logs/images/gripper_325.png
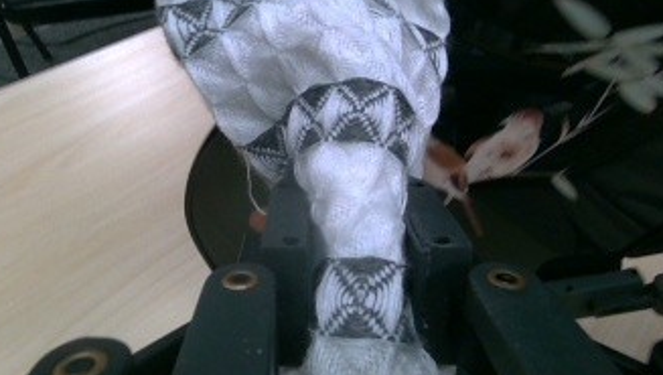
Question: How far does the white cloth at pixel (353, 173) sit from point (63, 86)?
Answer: About 15.5 inches.

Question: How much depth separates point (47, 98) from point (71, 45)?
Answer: Just about 36.1 inches.

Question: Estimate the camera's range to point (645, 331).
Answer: Somewhere near 12.5 inches.

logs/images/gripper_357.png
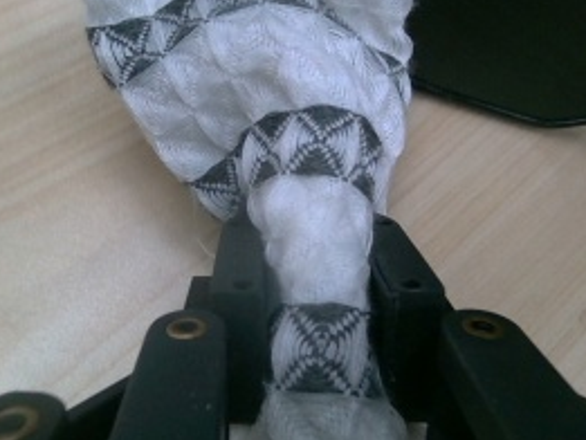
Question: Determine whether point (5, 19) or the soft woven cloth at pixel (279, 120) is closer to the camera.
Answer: It looks like the soft woven cloth at pixel (279, 120) is nearer.

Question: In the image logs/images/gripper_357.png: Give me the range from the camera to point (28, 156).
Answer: Maybe 4.7 inches.

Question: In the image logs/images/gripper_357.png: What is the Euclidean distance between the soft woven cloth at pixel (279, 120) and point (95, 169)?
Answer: Close to 2.7 inches.

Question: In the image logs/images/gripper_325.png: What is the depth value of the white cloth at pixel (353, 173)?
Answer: About 2.9 inches from the camera.

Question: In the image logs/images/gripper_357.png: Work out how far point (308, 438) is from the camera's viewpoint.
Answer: Close to 2.7 inches.

